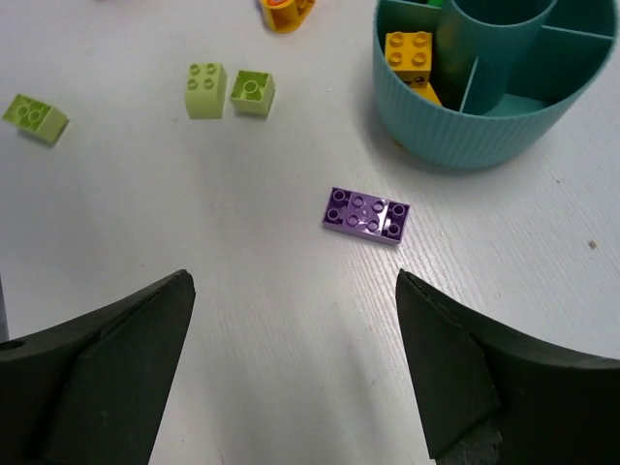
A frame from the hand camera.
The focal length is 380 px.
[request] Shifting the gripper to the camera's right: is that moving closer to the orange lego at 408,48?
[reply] yes
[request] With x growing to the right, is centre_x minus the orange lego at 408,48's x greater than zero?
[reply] no
